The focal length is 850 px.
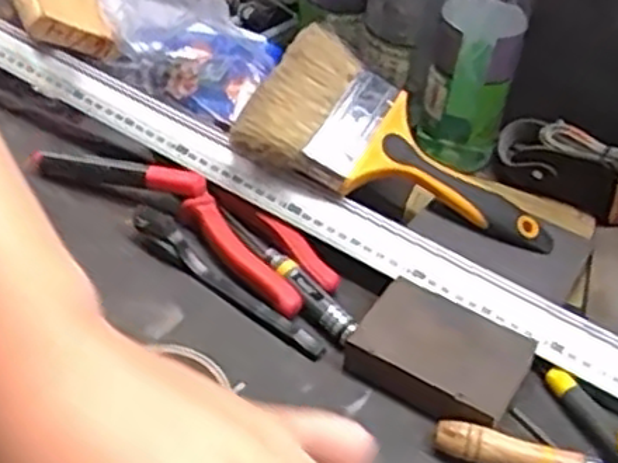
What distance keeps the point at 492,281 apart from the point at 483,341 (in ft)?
0.151

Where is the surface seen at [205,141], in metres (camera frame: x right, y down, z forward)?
(-0.076, -0.067, 0.628)

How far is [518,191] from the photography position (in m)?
0.685

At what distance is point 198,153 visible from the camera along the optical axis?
2.058ft

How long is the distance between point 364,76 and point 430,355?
0.740 feet

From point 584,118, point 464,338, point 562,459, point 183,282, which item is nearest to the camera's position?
point 562,459

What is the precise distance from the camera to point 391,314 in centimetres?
54.1

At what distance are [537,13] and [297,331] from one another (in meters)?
0.308

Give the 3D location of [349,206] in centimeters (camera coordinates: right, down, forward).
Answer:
(2.8, -1.7, 59.5)

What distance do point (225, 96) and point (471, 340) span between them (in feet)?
0.935

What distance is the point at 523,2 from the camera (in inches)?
24.84

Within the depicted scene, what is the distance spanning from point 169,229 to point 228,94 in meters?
0.154

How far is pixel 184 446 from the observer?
266 millimetres

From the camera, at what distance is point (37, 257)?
1.029 ft

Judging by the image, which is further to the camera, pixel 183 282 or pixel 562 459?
pixel 183 282

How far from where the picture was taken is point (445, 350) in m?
0.515

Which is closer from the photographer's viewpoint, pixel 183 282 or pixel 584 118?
pixel 183 282

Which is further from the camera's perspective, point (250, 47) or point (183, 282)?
point (250, 47)

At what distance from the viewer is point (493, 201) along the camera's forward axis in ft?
1.982

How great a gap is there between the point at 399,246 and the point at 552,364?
0.124m

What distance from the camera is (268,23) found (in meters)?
0.759

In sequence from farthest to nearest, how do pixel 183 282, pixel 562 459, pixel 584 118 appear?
pixel 584 118, pixel 183 282, pixel 562 459

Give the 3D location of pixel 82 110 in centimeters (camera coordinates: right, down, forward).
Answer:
(-17.6, -9.4, 66.4)
